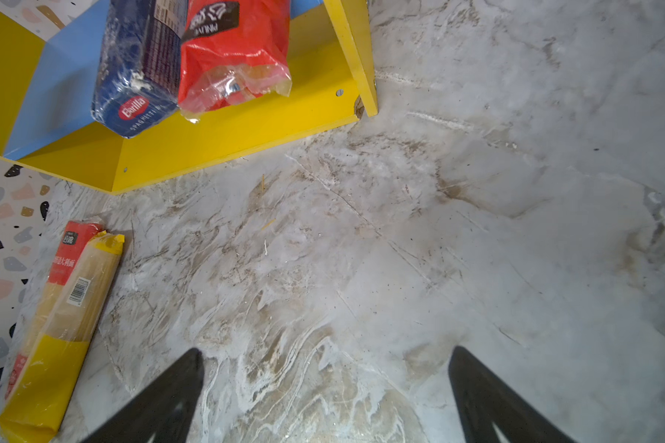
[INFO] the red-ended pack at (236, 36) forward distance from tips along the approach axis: 107 mm
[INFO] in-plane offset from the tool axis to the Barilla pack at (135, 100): 138 mm to the left, 77 mm up
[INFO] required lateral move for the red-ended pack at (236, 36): left
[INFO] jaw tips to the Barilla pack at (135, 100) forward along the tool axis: 140 mm
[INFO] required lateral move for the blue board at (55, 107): left
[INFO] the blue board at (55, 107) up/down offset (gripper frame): 62 mm up
